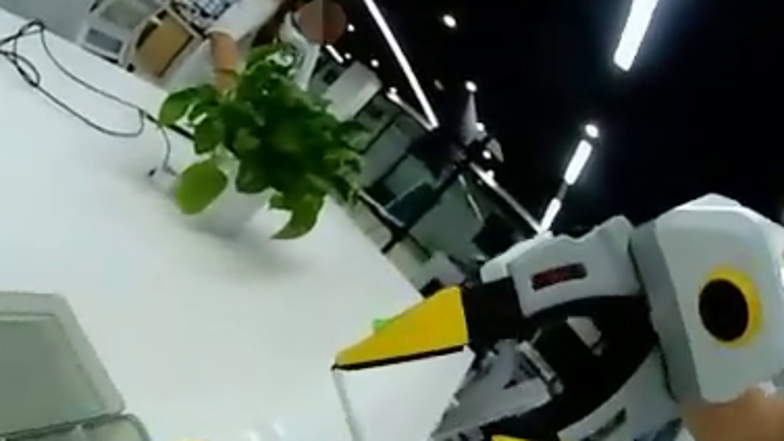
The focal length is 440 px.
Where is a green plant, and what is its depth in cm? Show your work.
Location: (267, 132)
Edge pixels: (174, 197), (331, 115)
Size in the image = √((331 - 174)² + (197 - 115)²) = 177 px
Real size ≈ 27.3 cm
Depth = focal length · real size / size in the image = 440 · 27.3 / 177 = 67.9 cm
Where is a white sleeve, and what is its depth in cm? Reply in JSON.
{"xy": [244, 17], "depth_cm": 137.2}
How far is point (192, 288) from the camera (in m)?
0.534
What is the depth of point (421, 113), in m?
5.570
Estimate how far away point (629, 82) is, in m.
2.933
